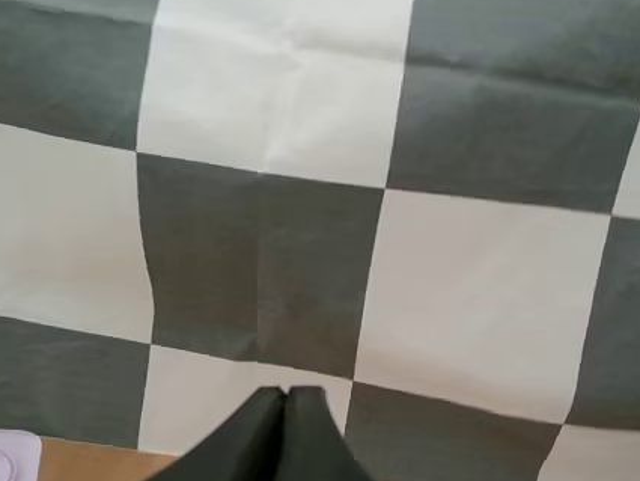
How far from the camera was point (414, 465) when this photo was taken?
1.468ft

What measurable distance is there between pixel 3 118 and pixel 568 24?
0.363 m

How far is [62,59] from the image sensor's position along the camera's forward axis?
0.368 metres

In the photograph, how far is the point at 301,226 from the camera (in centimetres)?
38.0

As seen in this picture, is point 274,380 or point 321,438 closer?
point 321,438

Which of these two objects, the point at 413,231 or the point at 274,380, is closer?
the point at 413,231

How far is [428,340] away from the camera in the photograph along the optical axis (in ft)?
1.329

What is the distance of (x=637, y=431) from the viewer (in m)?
0.413

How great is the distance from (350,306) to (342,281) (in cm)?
2.0

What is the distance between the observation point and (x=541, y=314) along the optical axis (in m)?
0.394

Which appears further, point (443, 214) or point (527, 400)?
point (527, 400)

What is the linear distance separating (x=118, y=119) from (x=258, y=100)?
0.287ft

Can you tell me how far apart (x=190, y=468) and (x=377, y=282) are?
0.319 meters

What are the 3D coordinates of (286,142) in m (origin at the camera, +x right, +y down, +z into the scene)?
(-0.020, -0.060, 0.364)

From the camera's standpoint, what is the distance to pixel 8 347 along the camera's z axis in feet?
1.489

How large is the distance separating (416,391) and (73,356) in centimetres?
26.0

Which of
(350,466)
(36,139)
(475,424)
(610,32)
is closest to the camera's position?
(350,466)

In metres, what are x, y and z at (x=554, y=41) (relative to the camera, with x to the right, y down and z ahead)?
(0.145, -0.123, 0.352)

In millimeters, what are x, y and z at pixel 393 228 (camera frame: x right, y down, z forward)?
(48, -8, 378)

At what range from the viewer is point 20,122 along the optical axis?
1.269ft

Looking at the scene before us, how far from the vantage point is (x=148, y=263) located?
0.414 meters

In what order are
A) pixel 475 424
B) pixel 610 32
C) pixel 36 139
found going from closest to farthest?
pixel 610 32
pixel 36 139
pixel 475 424

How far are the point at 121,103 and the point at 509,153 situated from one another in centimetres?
24.4
